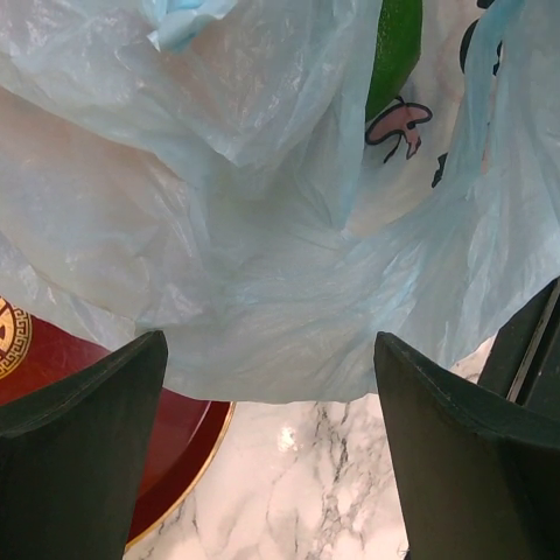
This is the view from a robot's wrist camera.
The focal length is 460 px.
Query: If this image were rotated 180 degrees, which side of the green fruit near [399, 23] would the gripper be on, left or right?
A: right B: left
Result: A: right
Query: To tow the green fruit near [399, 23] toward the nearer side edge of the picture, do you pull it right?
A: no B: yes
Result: B: yes
